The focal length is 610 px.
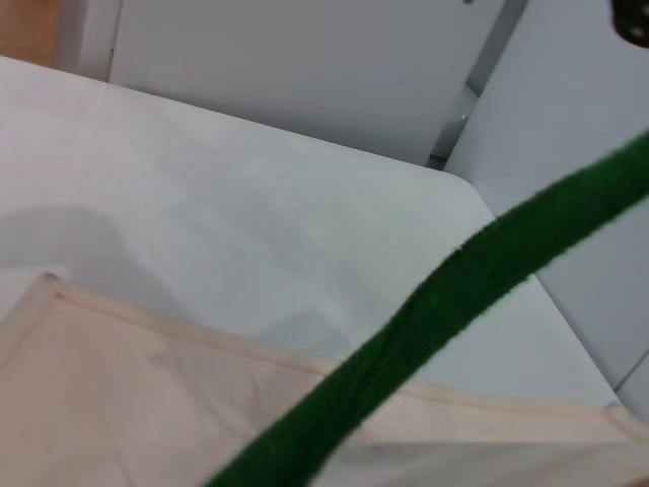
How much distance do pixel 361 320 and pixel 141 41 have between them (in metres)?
0.375

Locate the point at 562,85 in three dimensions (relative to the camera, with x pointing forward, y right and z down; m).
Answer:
(0.584, 0.218, -0.150)

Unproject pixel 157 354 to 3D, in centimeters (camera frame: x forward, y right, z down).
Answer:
(32.9, -9.2, 5.8)

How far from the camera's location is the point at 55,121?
49.5 cm

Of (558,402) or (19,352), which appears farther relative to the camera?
(558,402)

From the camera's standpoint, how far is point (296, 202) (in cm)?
51.9

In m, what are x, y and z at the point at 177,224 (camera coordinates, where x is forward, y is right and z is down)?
(0.434, -0.108, -0.014)

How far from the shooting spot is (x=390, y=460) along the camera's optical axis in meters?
0.324

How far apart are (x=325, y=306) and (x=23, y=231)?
192mm

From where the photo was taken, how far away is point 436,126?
28.31 inches

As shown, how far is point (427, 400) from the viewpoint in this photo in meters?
0.371

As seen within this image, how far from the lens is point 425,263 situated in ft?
1.658

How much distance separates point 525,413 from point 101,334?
0.260 m

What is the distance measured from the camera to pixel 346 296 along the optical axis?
429mm

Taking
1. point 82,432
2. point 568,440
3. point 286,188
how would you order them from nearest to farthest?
point 82,432 → point 568,440 → point 286,188

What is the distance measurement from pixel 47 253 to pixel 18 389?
10.6 centimetres

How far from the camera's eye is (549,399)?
1.353 ft

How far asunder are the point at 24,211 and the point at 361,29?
389 mm

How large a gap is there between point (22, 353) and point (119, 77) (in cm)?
38.8

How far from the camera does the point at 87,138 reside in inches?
19.29

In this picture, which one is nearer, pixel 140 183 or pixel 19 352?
pixel 19 352

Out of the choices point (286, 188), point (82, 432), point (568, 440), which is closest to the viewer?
point (82, 432)
